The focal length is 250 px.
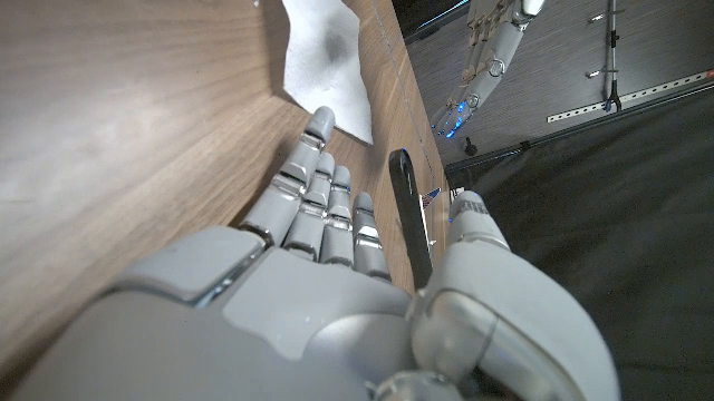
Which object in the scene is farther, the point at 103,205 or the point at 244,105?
the point at 244,105

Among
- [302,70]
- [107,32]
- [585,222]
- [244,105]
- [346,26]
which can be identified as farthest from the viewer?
[585,222]

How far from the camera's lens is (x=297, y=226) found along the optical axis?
0.099m

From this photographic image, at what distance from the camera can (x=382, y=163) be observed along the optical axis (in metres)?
0.289

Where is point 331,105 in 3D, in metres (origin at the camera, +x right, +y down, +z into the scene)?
(-0.025, -0.080, 0.206)

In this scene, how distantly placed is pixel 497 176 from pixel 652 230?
1.386 feet

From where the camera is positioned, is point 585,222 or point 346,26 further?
point 585,222

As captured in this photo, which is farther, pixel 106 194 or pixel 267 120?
pixel 267 120

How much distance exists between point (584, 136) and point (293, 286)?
1087mm

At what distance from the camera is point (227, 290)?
0.059m

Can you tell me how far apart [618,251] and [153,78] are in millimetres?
811

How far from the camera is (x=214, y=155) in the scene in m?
0.111

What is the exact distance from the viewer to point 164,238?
0.089m

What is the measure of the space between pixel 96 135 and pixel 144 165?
1.4cm

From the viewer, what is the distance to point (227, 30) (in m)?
0.132

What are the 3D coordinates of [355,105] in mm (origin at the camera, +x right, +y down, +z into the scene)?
(-6, -97, 250)

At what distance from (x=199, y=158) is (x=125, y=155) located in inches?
0.96

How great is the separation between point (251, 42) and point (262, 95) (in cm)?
3.0

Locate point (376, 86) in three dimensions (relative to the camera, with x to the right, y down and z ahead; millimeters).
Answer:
(20, -150, 326)

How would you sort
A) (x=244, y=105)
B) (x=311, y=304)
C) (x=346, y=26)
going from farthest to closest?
(x=346, y=26) > (x=244, y=105) > (x=311, y=304)

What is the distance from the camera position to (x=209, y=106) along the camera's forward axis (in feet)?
0.374

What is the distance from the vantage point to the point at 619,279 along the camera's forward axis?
1.705ft

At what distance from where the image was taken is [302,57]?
0.171m
